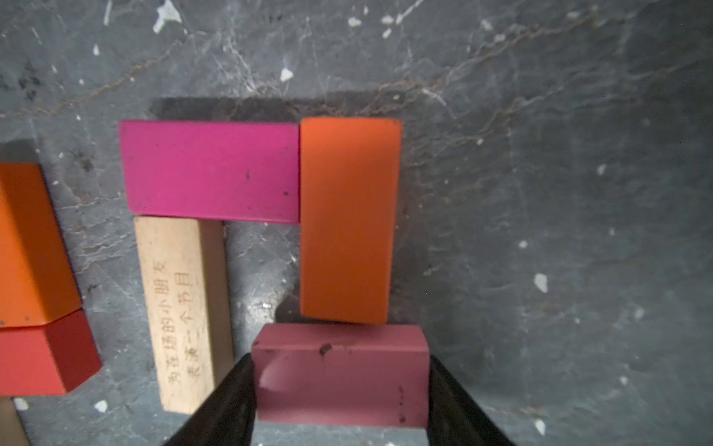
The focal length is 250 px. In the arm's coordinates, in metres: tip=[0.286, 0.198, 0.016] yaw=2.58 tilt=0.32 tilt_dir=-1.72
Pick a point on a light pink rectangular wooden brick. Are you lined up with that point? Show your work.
Light pink rectangular wooden brick: at (341, 380)
Going straight down, the gripper lands at: (345, 366)
Gap right in the picture ≈ 0.001 m
Gap up in the picture ≈ 0.004 m
Picture right, in the arm's axes = (cos(yaw), sin(yaw)) = (cos(2.58), sin(2.58)) = (-0.846, 0.533)
Picture up, in the arm's axes = (-sin(yaw), cos(yaw)) = (-0.533, -0.846)
Move = gap right × picture right + gap up × picture up = 0.001 × (-0.846, 0.533) + 0.004 × (-0.533, -0.846) = (-0.003, -0.003) m
Target = tip + move = (0.286, 0.198) + (-0.003, -0.003) = (0.283, 0.195) m
Length of the move = √((-0.003)² + (-0.003)²) = 0.004 m
Lined up (within 0.02 m)? 0.004 < 0.02, so yes
